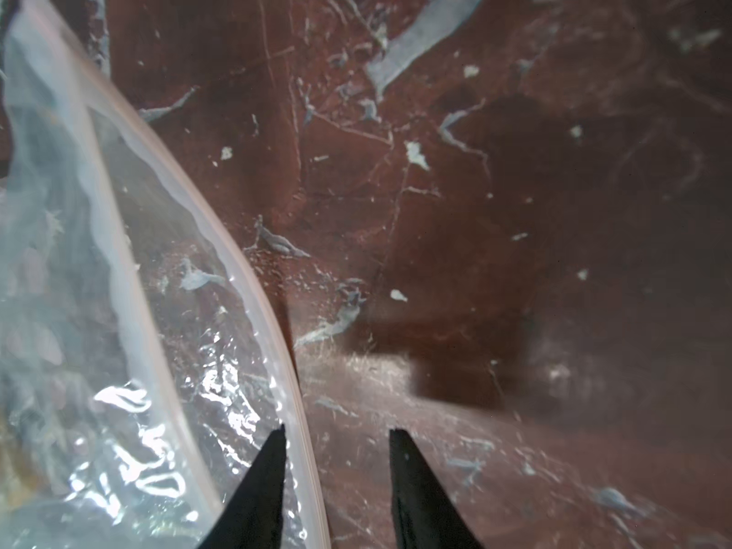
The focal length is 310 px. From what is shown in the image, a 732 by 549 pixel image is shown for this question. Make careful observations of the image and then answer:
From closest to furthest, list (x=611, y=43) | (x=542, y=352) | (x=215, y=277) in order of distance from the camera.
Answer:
1. (x=611, y=43)
2. (x=542, y=352)
3. (x=215, y=277)

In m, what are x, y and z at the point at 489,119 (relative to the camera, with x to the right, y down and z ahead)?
(0.031, -0.037, 0.082)

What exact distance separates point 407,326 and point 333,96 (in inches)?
2.79

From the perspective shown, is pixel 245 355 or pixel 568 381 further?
pixel 245 355

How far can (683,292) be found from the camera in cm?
8.2

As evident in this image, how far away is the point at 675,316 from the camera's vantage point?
0.084m

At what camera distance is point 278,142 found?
0.323 ft

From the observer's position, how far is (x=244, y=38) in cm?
9.1

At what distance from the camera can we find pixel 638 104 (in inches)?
2.91

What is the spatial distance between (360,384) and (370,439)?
2.4cm

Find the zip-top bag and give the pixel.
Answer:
(47, 332)

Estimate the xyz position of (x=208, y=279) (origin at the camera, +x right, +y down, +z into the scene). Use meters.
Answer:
(-0.067, 0.002, 0.124)

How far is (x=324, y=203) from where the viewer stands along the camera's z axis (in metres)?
0.100

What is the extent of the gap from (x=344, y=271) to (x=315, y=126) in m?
0.044

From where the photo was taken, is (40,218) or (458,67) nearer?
(458,67)

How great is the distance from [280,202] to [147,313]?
0.310 feet

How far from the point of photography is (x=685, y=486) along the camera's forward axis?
0.315 ft

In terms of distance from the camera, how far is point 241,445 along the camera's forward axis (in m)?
0.149
